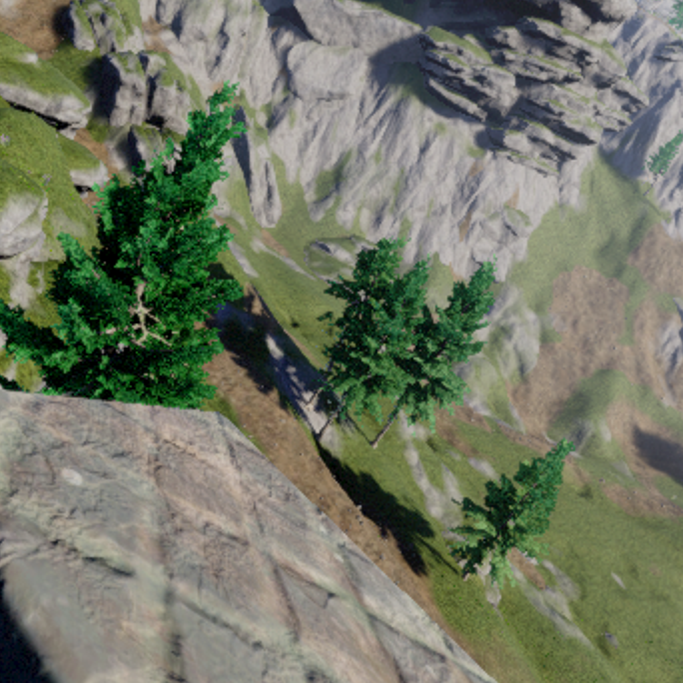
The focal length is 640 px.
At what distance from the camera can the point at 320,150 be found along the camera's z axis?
7788 cm

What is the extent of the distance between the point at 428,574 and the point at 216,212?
40.0 metres

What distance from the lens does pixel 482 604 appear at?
39.7m

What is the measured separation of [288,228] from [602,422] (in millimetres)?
41130

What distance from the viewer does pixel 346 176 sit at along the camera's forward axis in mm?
77922

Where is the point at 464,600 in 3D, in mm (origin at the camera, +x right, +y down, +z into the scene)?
(6208, 13680, 38961)

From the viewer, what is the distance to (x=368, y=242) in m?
76.2

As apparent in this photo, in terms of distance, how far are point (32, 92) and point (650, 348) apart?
79.1 metres

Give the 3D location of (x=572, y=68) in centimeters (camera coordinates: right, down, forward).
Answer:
(2761, -3368, 7971)

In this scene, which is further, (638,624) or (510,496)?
(638,624)

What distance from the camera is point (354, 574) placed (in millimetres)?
1835

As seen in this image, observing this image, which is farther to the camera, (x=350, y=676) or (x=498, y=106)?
(x=498, y=106)

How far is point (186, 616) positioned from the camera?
3.64 ft

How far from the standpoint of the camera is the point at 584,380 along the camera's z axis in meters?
82.0

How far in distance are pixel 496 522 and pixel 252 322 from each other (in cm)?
1881

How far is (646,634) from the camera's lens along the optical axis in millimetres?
53642

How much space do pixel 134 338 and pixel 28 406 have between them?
38.6ft

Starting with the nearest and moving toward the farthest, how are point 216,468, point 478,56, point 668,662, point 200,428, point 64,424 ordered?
point 64,424, point 216,468, point 200,428, point 668,662, point 478,56

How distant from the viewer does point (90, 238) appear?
2903 cm

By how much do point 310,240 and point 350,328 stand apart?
1457 inches

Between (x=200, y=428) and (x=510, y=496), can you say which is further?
(x=510, y=496)

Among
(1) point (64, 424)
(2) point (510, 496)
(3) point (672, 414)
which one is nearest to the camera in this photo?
(1) point (64, 424)

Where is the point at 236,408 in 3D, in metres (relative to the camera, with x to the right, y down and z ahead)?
(-6.25, 3.68, 37.33)
